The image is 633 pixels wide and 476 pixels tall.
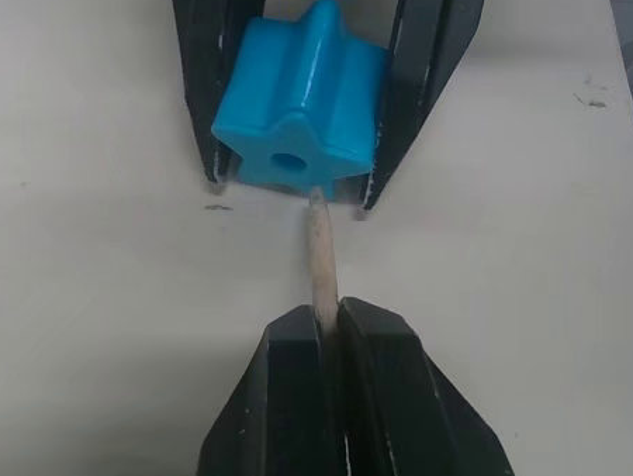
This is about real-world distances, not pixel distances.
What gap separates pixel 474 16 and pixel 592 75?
0.06 m

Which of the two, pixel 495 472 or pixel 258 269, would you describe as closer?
pixel 495 472

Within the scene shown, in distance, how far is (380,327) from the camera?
8.3cm

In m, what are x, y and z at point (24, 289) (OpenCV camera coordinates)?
(-0.064, 0.011, 0.118)

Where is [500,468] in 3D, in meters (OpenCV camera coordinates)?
(0.021, 0.026, 0.063)

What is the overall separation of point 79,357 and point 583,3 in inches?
6.19

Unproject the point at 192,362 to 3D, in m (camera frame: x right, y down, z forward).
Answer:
(-0.026, 0.026, 0.114)

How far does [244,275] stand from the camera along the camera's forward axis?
0.12 m

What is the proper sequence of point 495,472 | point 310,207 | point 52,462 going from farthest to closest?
point 310,207, point 52,462, point 495,472

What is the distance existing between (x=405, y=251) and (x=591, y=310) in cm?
4.3

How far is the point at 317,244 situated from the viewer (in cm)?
12.0

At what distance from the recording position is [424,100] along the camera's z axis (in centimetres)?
11.2

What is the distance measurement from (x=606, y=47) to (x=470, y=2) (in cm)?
6.3

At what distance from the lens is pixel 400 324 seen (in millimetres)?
84

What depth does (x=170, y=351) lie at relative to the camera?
114 millimetres

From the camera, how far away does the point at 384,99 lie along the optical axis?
0.11 metres

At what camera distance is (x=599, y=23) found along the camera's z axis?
0.16 meters

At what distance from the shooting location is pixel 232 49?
0.381 feet

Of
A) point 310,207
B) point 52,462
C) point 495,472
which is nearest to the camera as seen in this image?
point 495,472

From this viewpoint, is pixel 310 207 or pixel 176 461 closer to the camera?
pixel 176 461

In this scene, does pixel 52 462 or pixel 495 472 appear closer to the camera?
pixel 495 472

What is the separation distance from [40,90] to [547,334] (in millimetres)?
133
